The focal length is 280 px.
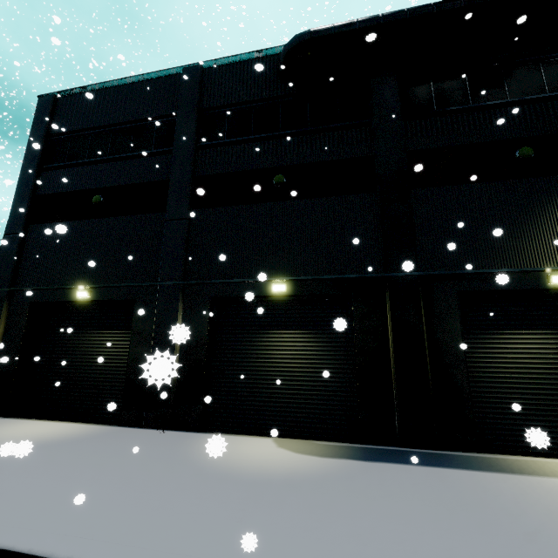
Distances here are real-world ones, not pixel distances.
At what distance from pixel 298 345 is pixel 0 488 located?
7423mm

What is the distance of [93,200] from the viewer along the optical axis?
12.0m

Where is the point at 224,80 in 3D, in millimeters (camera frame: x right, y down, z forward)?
(-2385, -8681, 12211)

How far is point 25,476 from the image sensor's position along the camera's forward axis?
5.82 metres

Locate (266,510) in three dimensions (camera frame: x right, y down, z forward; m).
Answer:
(-0.21, 3.90, 4.70)

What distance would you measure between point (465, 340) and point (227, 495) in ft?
25.0

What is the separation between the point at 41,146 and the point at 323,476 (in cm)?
1779

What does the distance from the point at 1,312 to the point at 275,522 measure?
538 inches

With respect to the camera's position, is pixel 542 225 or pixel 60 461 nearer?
pixel 60 461

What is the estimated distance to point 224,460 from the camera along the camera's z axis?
6.70 metres

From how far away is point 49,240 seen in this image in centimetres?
1216

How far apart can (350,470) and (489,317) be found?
19.9 ft

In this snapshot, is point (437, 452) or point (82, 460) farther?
point (437, 452)

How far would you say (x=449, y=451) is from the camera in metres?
7.45

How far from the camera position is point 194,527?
4.25m

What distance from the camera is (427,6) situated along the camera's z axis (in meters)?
9.37

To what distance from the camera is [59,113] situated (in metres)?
13.9

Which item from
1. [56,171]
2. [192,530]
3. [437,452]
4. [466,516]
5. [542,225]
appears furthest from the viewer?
[56,171]

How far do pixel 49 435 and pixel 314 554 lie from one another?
8.84m

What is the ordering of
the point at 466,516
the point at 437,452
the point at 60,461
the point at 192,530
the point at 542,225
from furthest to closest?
the point at 542,225 > the point at 437,452 > the point at 60,461 > the point at 466,516 > the point at 192,530

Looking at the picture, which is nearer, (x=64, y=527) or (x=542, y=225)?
(x=64, y=527)

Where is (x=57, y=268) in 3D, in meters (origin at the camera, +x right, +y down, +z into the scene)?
(-9.27, -0.42, 11.70)

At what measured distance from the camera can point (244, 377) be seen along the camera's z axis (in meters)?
9.48
